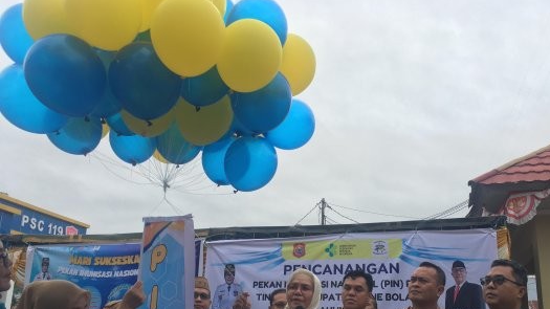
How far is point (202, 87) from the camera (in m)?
3.396
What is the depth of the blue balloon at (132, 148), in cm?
419.9
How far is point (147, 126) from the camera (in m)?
3.645
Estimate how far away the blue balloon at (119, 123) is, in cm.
381.1
